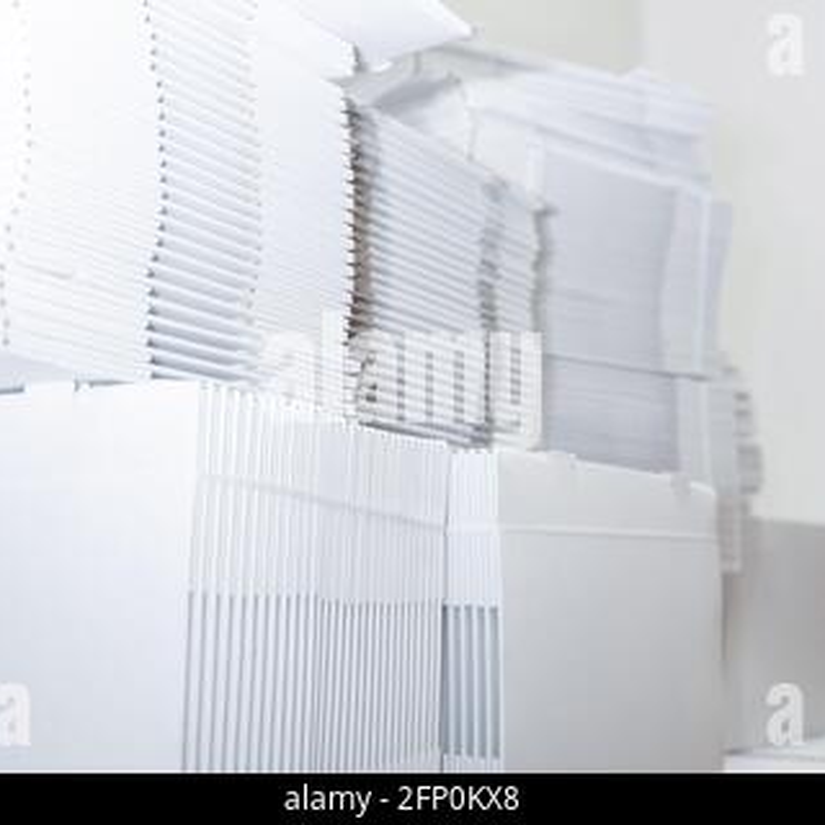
(1) How far into the scene is the white box near (792,627), counting from the camera in feet? Round it.
Solution: 9 feet.
